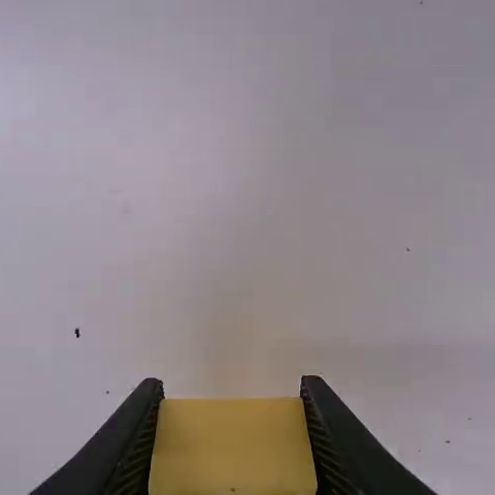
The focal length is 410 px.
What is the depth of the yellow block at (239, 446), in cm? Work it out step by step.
Real size ≈ 3.1 cm
Opposite edges: (155, 446), (309, 446)
Size in the image = 309 - 155 = 154 px
Distance from the camera = focal length × real size / size in the image = 410 × 3.1 / 154 = 8.3 cm
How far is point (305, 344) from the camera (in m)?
0.123
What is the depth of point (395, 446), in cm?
13.1
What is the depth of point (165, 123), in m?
0.108
